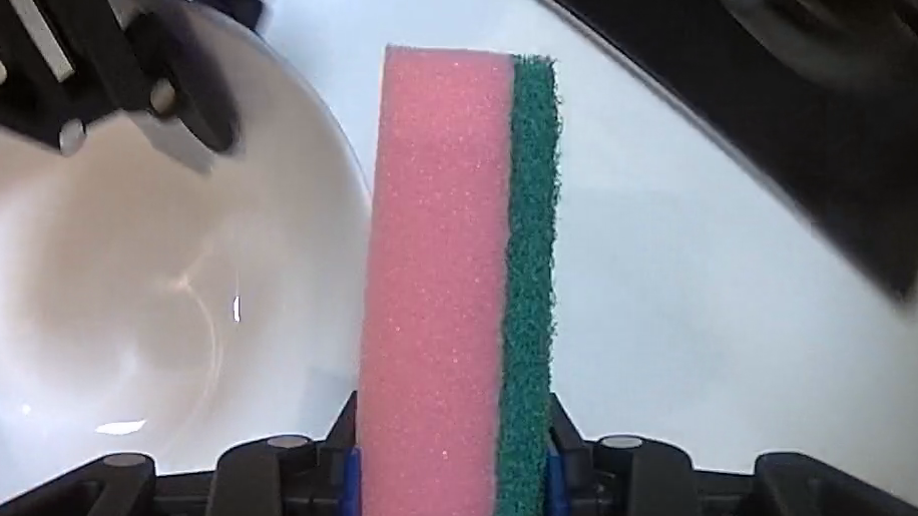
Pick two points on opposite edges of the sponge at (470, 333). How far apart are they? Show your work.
True size ≈ 2.7 cm
Edges: (364, 328), (550, 337)
Size in pixels = √((550 − 364)² + (337 − 328)²) = 186 px
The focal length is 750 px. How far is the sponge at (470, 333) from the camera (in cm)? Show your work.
Distance = focal length × true size ÷ size in pixels = 750 × 2.7 ÷ 186 = 10.9 cm
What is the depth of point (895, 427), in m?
0.357
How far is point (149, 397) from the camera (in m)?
0.237
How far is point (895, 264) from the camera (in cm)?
35.4
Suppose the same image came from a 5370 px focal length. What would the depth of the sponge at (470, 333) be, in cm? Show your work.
Distance = focal length × true size ÷ size in pixels = 5370 × 2.7 ÷ 186 = 78.0 cm
